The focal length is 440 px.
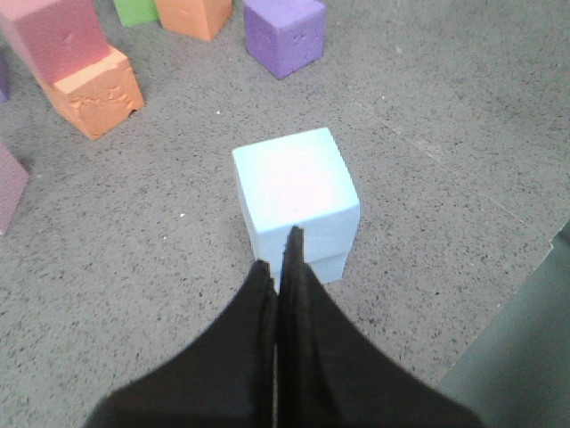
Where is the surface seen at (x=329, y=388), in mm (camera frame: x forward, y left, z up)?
(64, -6, -28)

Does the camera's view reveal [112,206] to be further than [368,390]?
Yes

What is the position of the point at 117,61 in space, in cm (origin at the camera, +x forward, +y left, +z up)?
(38.3, 14.7, 11.5)

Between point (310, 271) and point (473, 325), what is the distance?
0.834 ft

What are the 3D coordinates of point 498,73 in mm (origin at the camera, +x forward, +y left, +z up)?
(465, -224, 127)

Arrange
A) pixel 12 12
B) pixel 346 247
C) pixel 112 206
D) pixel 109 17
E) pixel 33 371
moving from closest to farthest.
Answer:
pixel 346 247 < pixel 33 371 < pixel 12 12 < pixel 112 206 < pixel 109 17

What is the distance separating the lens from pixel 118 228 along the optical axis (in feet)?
1.182

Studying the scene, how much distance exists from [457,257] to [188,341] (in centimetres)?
21.4

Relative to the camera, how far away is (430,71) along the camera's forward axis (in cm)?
46.7

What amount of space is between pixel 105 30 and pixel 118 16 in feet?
0.091

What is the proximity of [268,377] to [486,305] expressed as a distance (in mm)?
290

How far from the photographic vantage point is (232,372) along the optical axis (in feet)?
0.220

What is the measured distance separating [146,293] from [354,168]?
8.03 inches

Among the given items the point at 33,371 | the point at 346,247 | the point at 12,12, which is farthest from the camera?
the point at 12,12

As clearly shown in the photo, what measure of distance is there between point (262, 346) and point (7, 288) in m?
0.325

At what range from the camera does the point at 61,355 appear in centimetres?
30.4

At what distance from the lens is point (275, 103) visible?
1.442 feet

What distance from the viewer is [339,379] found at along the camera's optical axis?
0.218 feet

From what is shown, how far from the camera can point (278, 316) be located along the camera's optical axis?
11.4 centimetres

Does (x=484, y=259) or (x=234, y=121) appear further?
(x=234, y=121)

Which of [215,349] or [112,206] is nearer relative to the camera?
[215,349]

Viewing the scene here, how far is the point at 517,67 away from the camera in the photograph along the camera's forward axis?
18.51 inches

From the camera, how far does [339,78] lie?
460 mm
